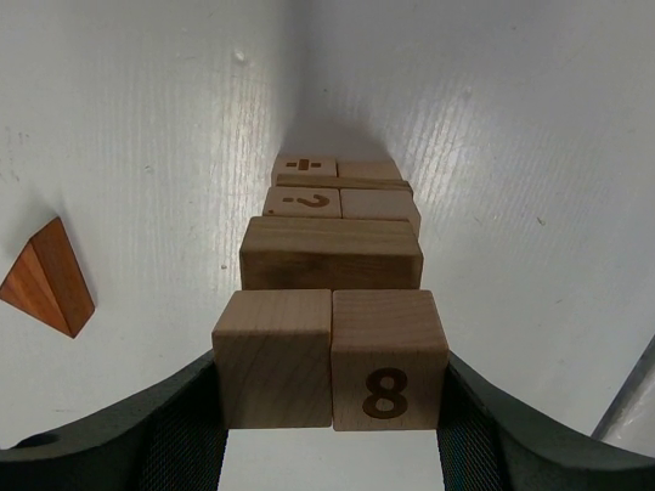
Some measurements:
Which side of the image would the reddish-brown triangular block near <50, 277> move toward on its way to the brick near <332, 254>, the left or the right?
right
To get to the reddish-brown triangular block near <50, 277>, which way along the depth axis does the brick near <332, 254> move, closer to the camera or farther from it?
farther
